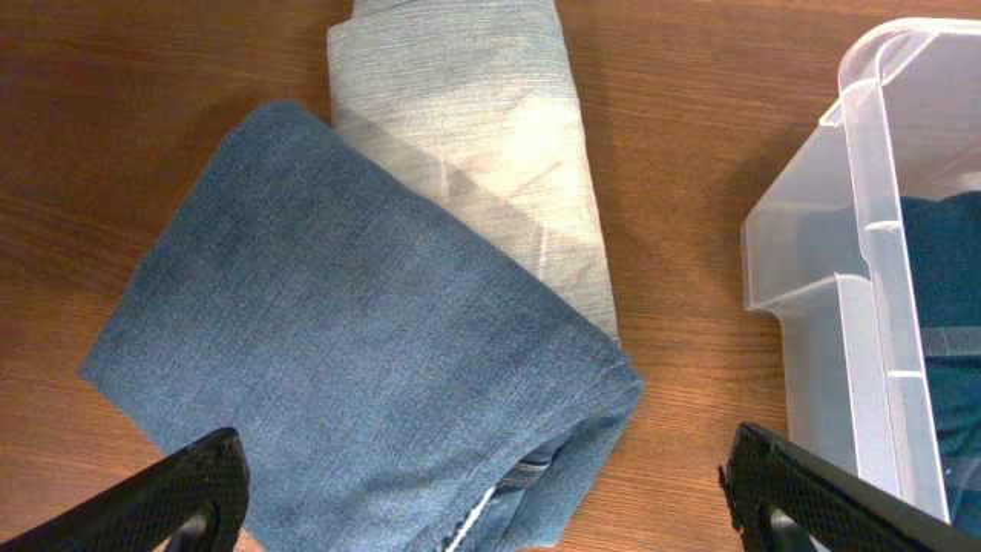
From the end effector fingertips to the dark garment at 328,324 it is 15 cm.
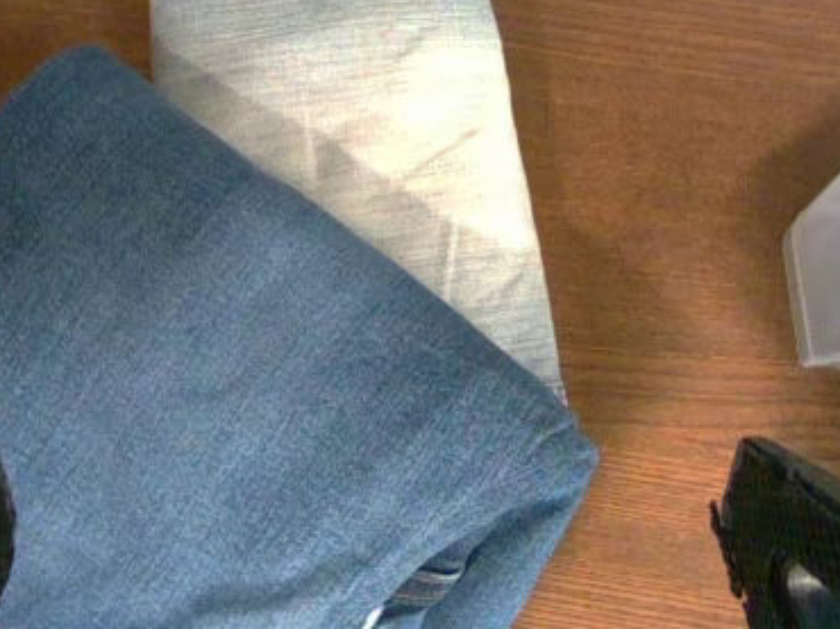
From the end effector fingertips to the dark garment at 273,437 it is 13 cm.
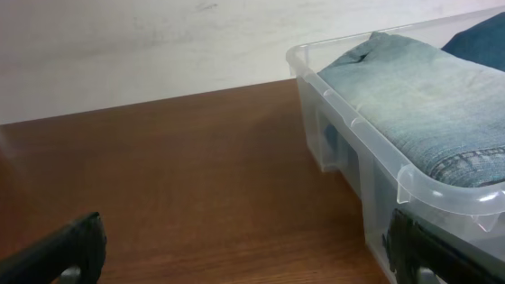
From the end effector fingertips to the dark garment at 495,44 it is 37 cm.
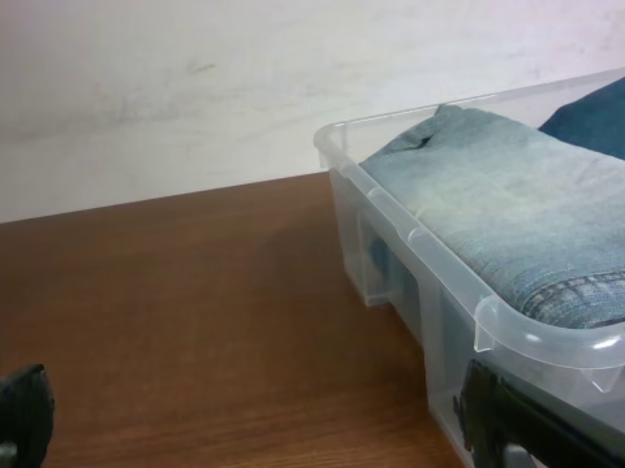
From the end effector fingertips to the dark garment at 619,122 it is 37 cm.
